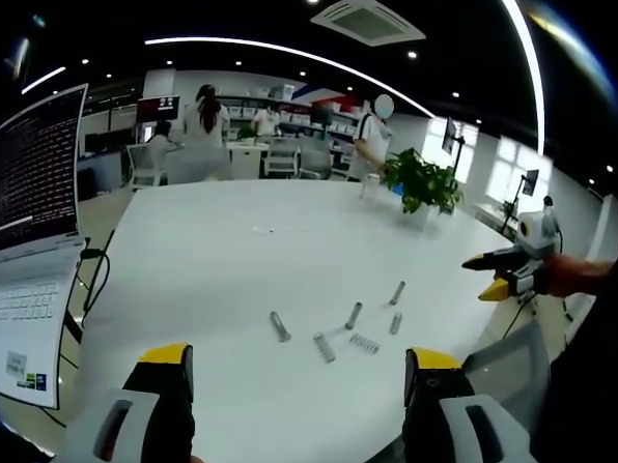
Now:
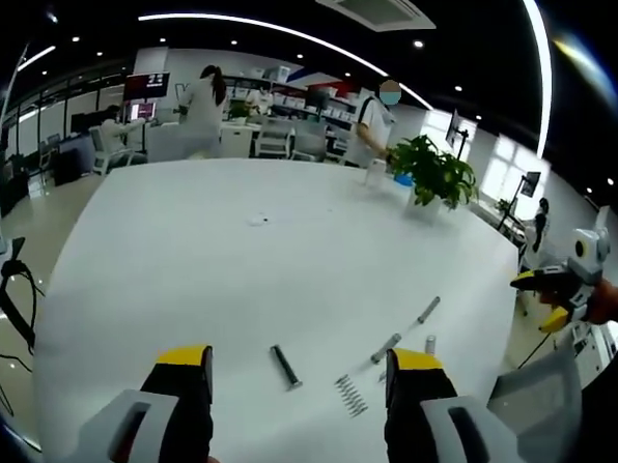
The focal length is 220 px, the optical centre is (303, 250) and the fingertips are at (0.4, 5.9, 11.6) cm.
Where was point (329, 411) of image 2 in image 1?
[310, 359]
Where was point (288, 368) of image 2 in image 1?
[281, 329]
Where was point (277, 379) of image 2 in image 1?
[273, 336]
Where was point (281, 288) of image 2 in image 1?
[281, 280]
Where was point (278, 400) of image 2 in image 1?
[273, 351]
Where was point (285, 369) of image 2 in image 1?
[279, 330]
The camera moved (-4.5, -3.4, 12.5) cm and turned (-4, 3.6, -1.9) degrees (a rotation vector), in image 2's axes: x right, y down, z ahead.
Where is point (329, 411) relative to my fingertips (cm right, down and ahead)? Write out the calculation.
Match in image 1: (310, 359)
Lens distortion: too large to triangulate
Depth by eye ≈ 19.4 cm
Right of the camera ≈ 2.8 cm
Down from the camera ≈ 17.9 cm
From the fingertips = (right, down, depth) − fingertips = (2.8, 17.9, 19.4) − (0.4, 5.9, 11.6) = (2.4, 12.0, 7.8) cm
Would the fingertips close on that exact spot? no
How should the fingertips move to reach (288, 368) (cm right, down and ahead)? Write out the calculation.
Match in image 1: (281, 329)
Lens distortion: too large to triangulate
Depth by eye ≈ 22.4 cm
Right of the camera ≈ -1.7 cm
Down from the camera ≈ 13.4 cm
From the fingertips = (right, down, depth) − fingertips = (-1.7, 13.4, 22.4) − (0.4, 5.9, 11.6) = (-2.1, 7.5, 10.8) cm
Would the fingertips close on that exact spot? no
